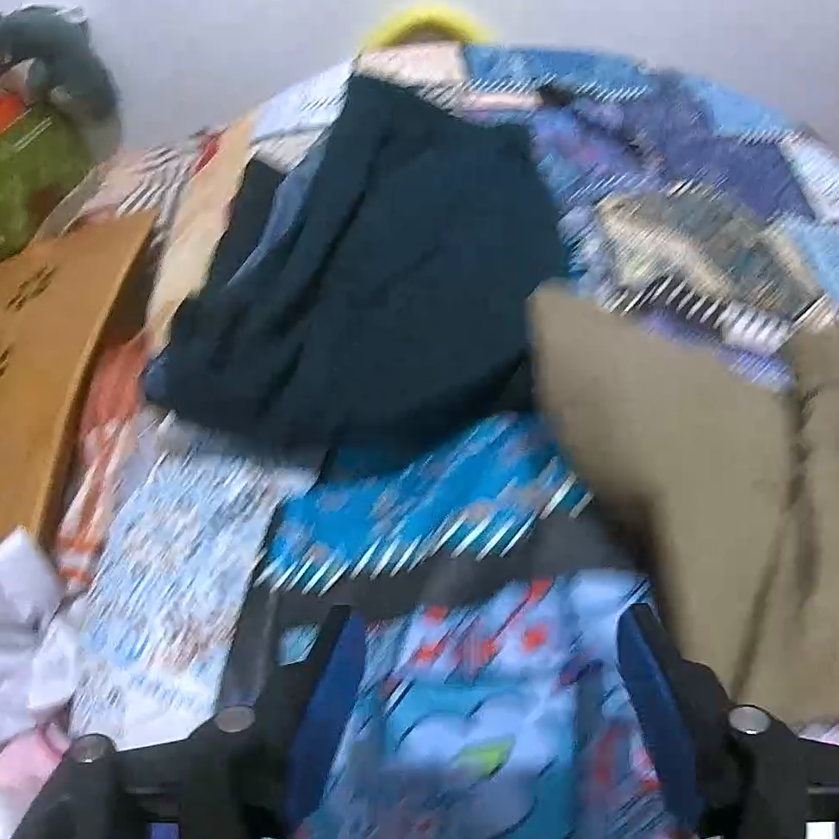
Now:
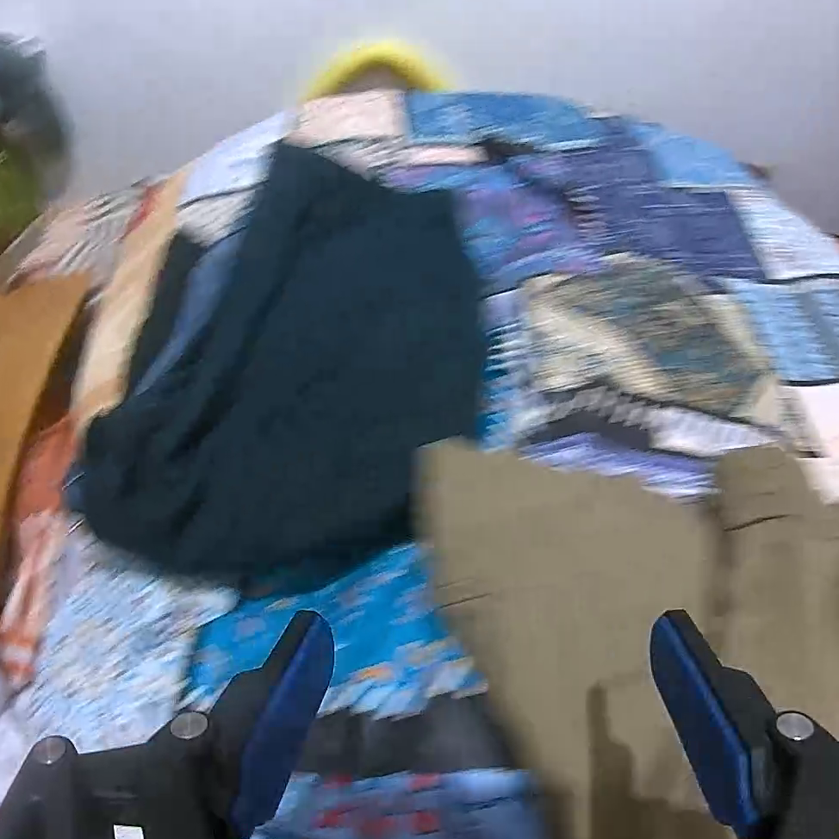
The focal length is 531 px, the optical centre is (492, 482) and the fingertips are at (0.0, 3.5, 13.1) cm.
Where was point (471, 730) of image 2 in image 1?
[581, 541]
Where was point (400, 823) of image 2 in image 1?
[505, 642]
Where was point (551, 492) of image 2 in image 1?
[648, 350]
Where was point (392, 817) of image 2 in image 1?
[495, 638]
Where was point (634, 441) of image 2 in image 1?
[708, 331]
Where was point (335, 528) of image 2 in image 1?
[422, 403]
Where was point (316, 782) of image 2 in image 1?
[407, 625]
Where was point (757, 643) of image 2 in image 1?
out of view
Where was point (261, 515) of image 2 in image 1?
[351, 389]
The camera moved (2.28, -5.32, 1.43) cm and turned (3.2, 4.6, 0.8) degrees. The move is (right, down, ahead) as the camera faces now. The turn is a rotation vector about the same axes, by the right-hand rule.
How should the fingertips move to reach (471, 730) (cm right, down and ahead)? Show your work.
In image 1: (581, 541)
Lens distortion: too large to triangulate
Estimated depth ≈ 16.2 cm
Right of the camera ≈ -0.7 cm
Down from the camera ≈ 8.2 cm
From the fingertips = (right, down, depth) - fingertips = (-0.7, 8.2, 16.2) - (0.0, 3.5, 13.1) = (-0.7, 4.7, 3.1) cm
If I closed now, would that point be between the fingertips? no
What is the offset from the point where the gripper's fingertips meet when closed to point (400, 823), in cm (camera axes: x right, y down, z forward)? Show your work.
In image 1: (505, 642)
Lens distortion: too large to triangulate
Estimated depth ≈ 14.9 cm
Right of the camera ≈ -3.0 cm
Down from the camera ≈ 11.4 cm
From the fingertips = (right, down, depth) - fingertips = (-3.0, 11.4, 14.9) - (0.0, 3.5, 13.1) = (-3.0, 7.9, 1.8) cm
If I closed now, would that point be between the fingertips? no
